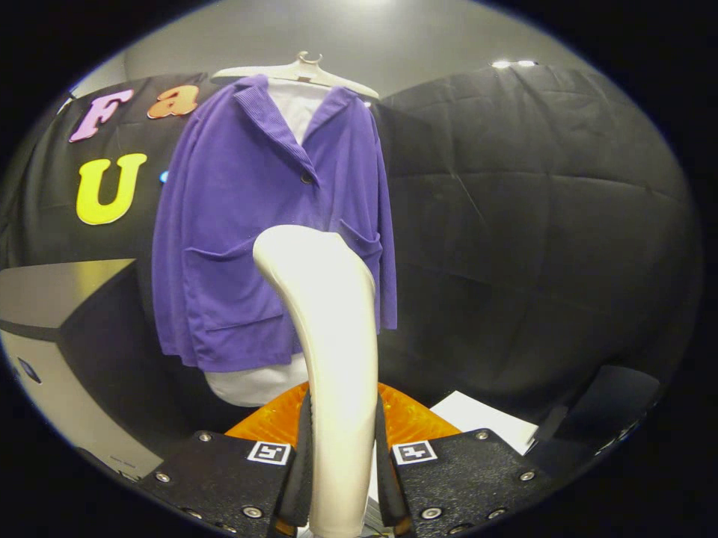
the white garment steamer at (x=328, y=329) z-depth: 123 millimeters
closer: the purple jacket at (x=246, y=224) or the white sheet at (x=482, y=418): the purple jacket
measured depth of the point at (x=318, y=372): 114 millimeters
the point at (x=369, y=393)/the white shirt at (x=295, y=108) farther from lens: the white shirt at (x=295, y=108)
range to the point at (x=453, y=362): 760 millimeters
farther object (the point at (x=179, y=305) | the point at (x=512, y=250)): the point at (x=512, y=250)
